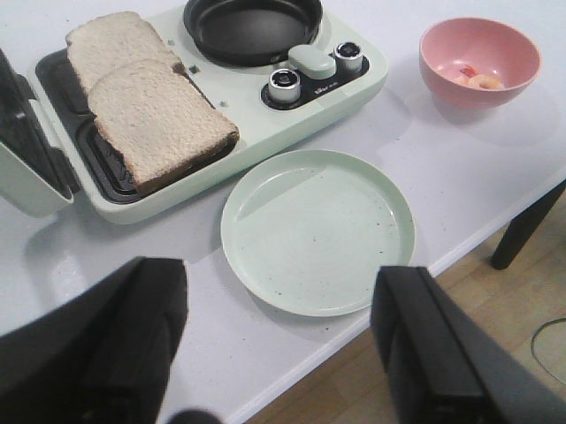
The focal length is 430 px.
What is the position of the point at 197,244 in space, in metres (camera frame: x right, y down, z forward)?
(-0.085, 0.051, 0.429)

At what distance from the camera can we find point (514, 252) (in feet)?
3.812

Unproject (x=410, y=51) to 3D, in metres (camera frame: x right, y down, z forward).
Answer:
(0.174, -0.192, 0.596)

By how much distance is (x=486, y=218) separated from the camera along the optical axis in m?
0.440

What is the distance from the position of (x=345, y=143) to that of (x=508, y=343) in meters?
0.922

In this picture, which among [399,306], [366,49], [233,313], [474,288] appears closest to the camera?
[399,306]

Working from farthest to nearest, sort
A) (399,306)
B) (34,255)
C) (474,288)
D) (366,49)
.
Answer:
(474,288), (366,49), (34,255), (399,306)

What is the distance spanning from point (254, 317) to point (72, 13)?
55.2 centimetres

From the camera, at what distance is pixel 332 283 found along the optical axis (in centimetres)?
39.7

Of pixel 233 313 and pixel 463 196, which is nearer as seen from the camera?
pixel 233 313

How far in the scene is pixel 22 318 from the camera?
0.391m

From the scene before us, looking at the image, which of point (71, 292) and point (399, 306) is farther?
point (71, 292)

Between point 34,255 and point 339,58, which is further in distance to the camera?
point 339,58

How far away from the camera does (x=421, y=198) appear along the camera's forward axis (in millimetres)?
456

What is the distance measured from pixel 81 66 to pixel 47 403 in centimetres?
46.2

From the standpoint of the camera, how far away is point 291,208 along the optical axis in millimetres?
444

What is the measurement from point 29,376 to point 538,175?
51.4 centimetres

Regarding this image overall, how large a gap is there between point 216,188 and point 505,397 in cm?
41.5

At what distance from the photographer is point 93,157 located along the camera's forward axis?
422mm

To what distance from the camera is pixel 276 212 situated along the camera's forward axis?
0.441 meters

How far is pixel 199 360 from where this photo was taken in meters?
0.365

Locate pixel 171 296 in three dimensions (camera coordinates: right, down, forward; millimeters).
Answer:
(-26, 24, 99)

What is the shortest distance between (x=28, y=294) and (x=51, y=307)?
2.9 cm
